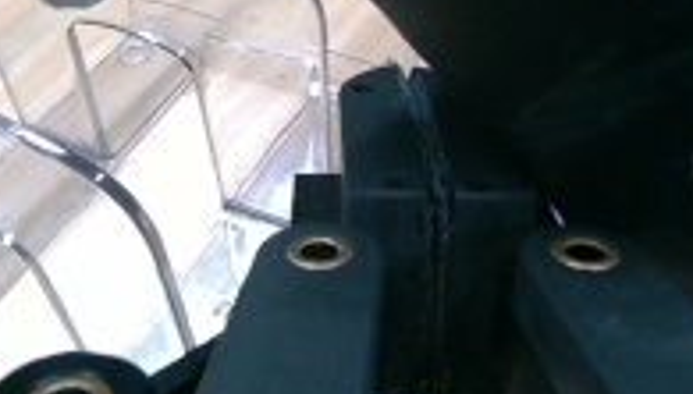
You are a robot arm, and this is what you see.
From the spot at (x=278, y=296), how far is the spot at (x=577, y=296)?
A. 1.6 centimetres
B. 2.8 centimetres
B
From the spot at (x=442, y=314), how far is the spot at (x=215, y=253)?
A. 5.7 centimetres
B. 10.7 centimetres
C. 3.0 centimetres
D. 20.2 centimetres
D
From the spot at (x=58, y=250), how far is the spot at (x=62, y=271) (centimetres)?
1.0 centimetres
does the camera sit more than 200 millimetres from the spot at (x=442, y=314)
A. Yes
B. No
B
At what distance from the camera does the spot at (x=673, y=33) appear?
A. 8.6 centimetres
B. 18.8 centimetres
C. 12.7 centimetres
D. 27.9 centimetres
A
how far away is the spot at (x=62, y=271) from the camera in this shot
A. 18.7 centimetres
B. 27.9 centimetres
B
